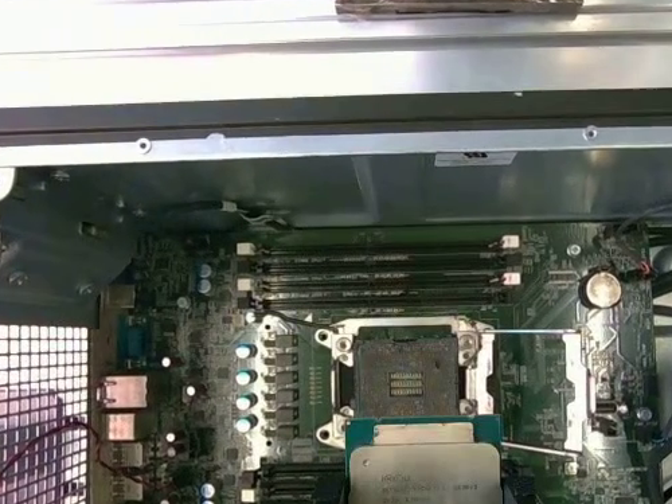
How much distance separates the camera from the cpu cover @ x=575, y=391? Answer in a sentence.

By my estimate, the cpu cover @ x=575, y=391 is 30cm from the camera.

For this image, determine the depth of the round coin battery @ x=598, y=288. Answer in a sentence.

By my estimate, the round coin battery @ x=598, y=288 is 30cm from the camera.

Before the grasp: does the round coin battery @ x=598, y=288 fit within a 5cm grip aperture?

yes

